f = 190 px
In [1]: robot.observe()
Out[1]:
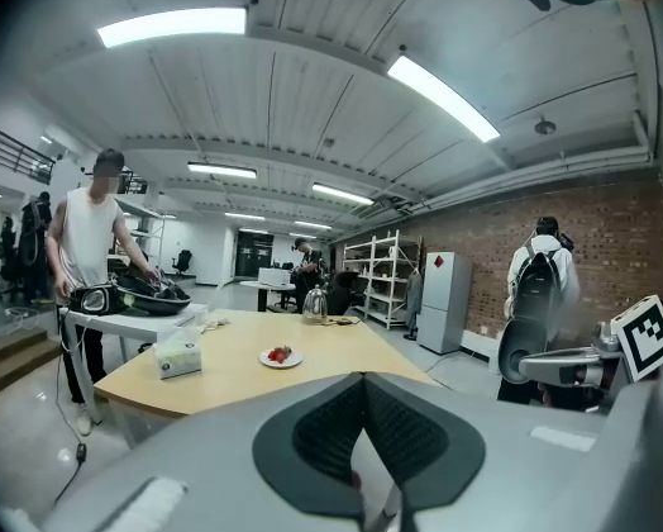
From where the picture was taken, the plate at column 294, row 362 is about 0.6 m away.
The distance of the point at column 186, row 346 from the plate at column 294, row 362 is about 0.3 m.
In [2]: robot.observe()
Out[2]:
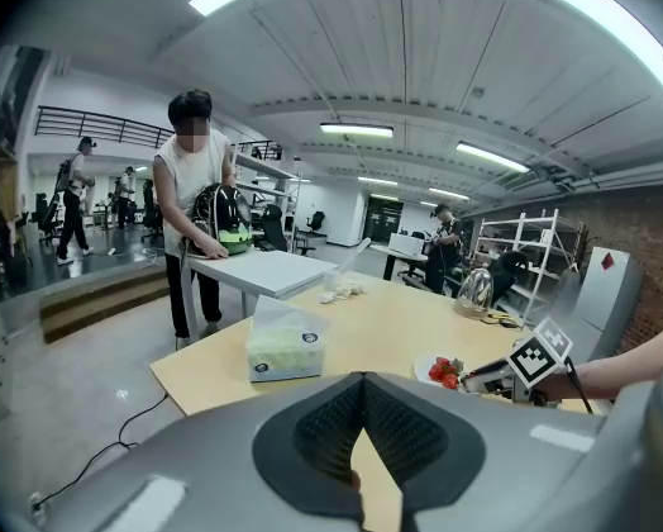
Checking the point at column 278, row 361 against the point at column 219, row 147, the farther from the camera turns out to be the point at column 219, row 147.
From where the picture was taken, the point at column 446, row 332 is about 0.5 m away.
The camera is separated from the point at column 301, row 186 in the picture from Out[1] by 4.2 m.
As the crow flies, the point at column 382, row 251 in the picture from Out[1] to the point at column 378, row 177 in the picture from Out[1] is 2.1 m.
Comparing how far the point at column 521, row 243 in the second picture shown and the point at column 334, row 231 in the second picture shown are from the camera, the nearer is the point at column 521, row 243 in the second picture shown.
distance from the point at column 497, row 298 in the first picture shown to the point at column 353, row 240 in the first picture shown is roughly 4.5 m
